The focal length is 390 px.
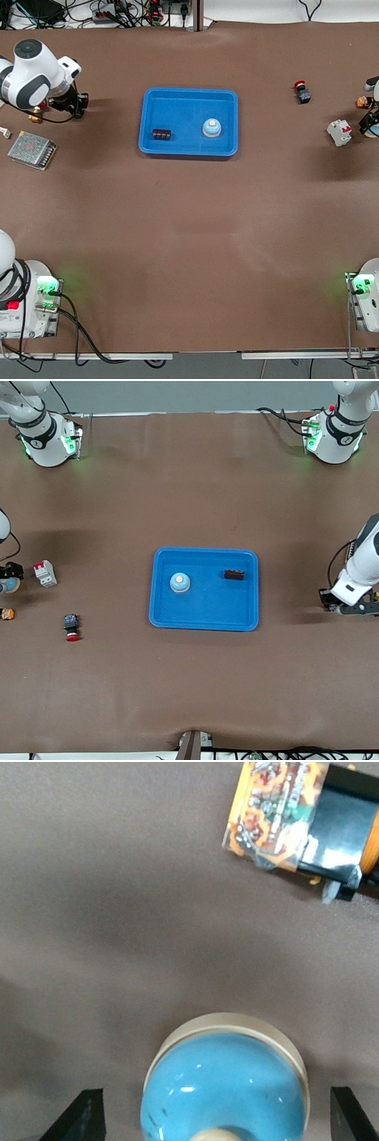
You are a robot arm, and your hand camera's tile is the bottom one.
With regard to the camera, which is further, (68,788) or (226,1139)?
(68,788)

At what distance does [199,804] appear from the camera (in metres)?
0.137

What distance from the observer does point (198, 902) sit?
0.472ft

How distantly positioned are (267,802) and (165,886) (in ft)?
0.169

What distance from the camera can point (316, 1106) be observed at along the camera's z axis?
15.1cm

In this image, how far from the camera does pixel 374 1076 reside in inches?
5.65

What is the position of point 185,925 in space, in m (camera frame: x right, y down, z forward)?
(-0.001, -0.010, 0.146)

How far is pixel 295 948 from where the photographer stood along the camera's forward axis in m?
0.140

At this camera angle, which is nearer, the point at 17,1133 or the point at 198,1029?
the point at 198,1029

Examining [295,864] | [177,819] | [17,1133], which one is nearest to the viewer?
[295,864]

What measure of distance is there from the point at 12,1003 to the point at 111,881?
6.5 cm

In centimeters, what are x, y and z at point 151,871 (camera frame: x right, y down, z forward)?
(-1.3, -3.0, 14.5)

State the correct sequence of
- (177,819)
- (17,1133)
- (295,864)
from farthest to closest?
(17,1133)
(177,819)
(295,864)

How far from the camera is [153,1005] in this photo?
0.509 feet

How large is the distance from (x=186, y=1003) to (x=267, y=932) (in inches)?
1.65

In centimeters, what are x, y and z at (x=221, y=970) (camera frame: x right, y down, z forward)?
(1.2, 0.7, 14.7)

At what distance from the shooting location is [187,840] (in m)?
0.140

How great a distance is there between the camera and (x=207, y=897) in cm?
14.3

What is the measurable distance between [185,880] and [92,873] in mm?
35

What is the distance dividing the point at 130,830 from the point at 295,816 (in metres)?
0.063

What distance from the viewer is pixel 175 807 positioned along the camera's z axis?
13.9 cm

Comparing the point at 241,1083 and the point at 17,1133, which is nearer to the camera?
the point at 241,1083

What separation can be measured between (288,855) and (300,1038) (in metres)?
0.074
